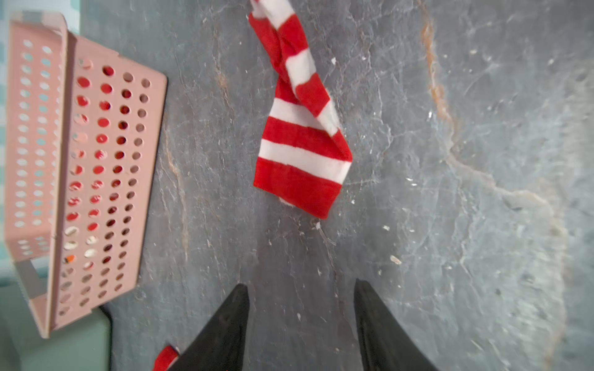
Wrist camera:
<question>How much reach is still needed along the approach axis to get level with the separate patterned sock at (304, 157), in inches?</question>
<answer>3.0 in</answer>
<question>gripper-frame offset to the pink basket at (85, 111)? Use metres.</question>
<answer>0.188 m to the left, then 0.056 m up, then 0.125 m forward</answer>
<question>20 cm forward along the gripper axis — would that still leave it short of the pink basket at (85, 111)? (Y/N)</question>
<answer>N</answer>
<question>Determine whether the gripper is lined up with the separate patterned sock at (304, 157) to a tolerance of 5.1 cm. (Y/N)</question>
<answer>Y</answer>
